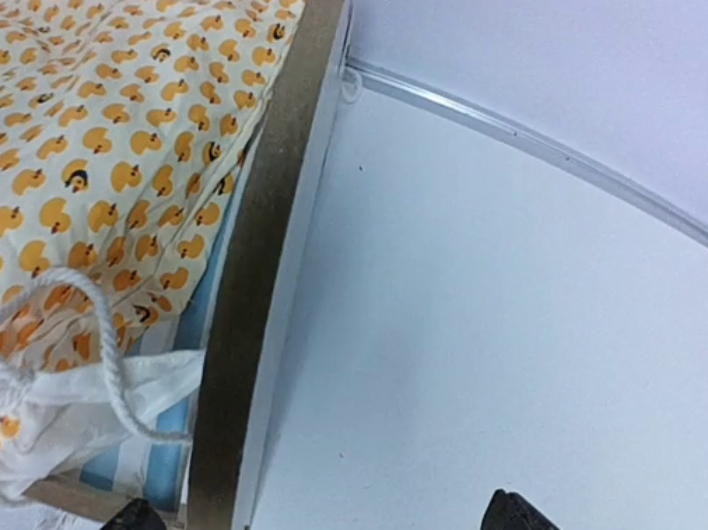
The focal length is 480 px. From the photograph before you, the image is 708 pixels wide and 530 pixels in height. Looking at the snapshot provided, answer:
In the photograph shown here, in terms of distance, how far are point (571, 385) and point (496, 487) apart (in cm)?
11.3

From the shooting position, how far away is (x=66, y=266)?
19.4 cm

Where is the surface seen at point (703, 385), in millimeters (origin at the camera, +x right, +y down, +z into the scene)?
(369, 121, 403)

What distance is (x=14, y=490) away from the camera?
6.87 inches

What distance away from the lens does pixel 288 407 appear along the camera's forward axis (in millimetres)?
339

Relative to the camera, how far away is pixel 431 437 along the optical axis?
0.35 m

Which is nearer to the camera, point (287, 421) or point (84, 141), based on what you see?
point (84, 141)

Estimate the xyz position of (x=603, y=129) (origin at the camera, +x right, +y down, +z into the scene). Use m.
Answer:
(0.275, -0.150, 0.467)

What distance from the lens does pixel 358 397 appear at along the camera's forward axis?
0.35 m

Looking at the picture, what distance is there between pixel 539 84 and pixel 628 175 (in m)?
0.16

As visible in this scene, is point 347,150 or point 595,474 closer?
point 595,474

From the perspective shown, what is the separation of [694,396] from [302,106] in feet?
1.60

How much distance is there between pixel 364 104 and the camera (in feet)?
1.52

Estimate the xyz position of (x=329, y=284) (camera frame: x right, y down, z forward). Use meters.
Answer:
(-0.019, 0.016, 0.381)

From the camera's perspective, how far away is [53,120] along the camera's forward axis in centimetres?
20.7

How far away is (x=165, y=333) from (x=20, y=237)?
9.8 cm

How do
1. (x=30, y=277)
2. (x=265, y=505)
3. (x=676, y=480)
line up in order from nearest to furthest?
1. (x=30, y=277)
2. (x=265, y=505)
3. (x=676, y=480)

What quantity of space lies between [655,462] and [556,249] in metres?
0.23

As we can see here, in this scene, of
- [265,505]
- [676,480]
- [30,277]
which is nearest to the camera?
[30,277]

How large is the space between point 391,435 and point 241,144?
231 mm

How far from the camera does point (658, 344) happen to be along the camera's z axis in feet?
1.35

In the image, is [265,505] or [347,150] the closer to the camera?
[265,505]

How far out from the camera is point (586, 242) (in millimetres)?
442
